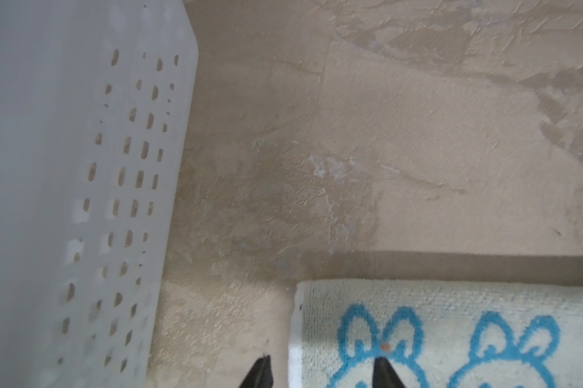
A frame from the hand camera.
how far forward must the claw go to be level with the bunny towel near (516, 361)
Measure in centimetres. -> The bunny towel near (516, 361) is 1.8 centimetres ahead.
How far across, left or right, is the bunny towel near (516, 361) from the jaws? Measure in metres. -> Maybe 0.094 metres right.
